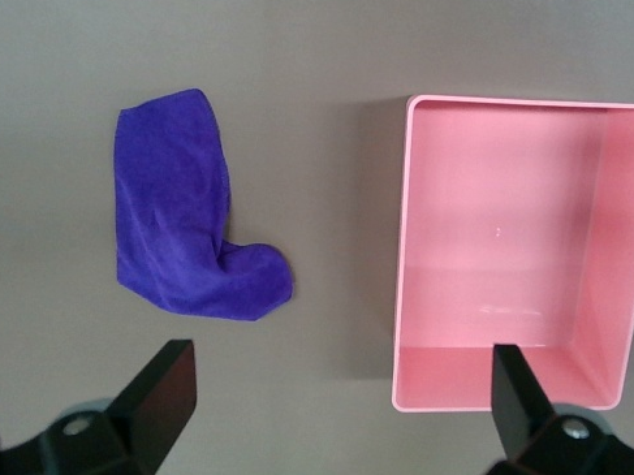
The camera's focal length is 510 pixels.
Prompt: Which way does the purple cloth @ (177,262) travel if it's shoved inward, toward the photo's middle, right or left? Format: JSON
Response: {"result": "right"}

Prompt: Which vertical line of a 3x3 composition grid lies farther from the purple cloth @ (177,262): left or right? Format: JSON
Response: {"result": "right"}

